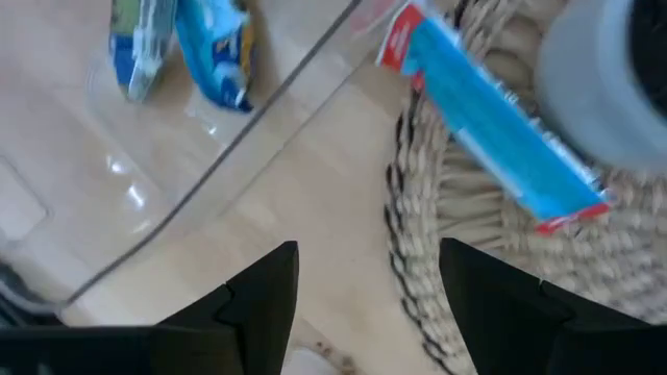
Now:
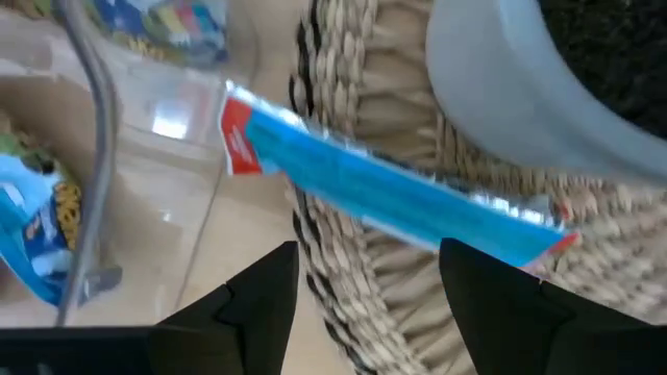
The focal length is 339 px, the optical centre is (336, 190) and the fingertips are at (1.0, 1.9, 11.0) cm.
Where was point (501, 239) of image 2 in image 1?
[554, 183]
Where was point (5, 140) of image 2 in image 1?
out of view
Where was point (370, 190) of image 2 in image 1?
[476, 109]
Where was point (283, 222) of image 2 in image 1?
[388, 120]
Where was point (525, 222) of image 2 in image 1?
[578, 175]
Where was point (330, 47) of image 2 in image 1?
out of view
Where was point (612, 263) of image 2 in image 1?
[622, 247]
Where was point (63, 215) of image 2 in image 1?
[243, 45]
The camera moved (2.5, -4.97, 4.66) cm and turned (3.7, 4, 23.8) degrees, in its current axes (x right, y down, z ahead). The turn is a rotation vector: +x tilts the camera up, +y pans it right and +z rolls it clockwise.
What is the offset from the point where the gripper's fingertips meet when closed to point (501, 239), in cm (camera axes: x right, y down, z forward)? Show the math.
Match in image 1: (554, 183)
Lens distortion: small
With the camera's turn undone = (554, 183) rotated by (-3.7, -4, -23.8) degrees = (505, 125)
Disparity in y = 125 - 239 = -114 px
Pixels from centre = 125 - 190 = -65 px
Depth = (focal length × move down - pixels from centre × move ahead) / disparity = (339 × (-4.97) - (-65) × 4.66) / (-114) = (-1684.83 - (-302.9)) / (-114) = -1381.93 / (-114) = 12.1 cm
Right of the camera = (x - centre x) × depth / focal length = (501 - 336) × 12.1 / 339 = 5.9 cm
Down from the camera = (y - centre y) × depth / focal length = (239 - 190) × 12.1 / 339 = 1.7 cm
Offset = (right, down, depth) - fingertips = (5.9, 1.7, 12.1) - (1.0, 1.9, 11.0) = (4.9, -0.2, 1.1) cm
Would the fingertips close on that exact spot? maybe
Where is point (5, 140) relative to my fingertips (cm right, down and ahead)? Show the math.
Match in image 1: out of view, so can't triangulate
Depth ≈ 14.5 cm
Right of the camera ≈ -14.3 cm
Down from the camera ≈ -2.2 cm
Offset = (right, down, depth) - fingertips = (-14.3, -2.2, 14.5) - (1.0, 1.9, 11.0) = (-15.3, -4.1, 3.5) cm
Would the fingertips close on that exact spot? no
